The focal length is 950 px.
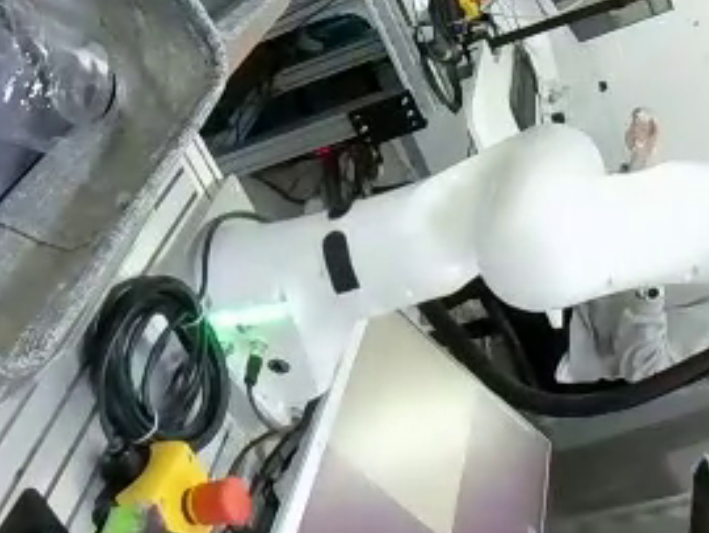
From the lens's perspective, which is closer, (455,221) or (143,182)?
(143,182)

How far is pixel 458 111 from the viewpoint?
6.607ft

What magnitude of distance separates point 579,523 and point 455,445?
2.499 meters

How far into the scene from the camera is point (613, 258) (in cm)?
77.4

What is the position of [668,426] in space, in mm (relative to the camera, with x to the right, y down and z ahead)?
(1229, 633, 3569)

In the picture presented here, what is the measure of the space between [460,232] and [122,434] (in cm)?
34.0

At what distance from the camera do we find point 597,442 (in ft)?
12.097

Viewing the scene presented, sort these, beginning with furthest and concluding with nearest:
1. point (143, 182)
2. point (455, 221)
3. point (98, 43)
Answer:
point (455, 221), point (98, 43), point (143, 182)

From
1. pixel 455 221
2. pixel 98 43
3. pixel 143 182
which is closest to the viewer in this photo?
pixel 143 182

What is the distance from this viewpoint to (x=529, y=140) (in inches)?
32.83

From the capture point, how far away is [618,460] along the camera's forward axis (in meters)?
3.555

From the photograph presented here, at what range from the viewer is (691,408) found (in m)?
3.572

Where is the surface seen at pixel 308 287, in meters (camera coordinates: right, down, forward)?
(-0.043, 0.020, 0.883)

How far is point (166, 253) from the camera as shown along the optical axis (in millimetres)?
885

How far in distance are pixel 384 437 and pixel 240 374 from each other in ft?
0.719

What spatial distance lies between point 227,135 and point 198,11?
5.260ft

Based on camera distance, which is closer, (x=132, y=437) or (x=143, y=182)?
(x=143, y=182)

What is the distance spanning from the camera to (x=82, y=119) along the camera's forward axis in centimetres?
57.0

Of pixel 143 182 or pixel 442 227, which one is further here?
pixel 442 227

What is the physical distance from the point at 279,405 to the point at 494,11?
5.343ft

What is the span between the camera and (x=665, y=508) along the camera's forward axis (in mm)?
3268

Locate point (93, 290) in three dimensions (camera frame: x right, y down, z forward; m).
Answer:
(-0.114, 0.010, 0.405)

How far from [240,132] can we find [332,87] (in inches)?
9.11
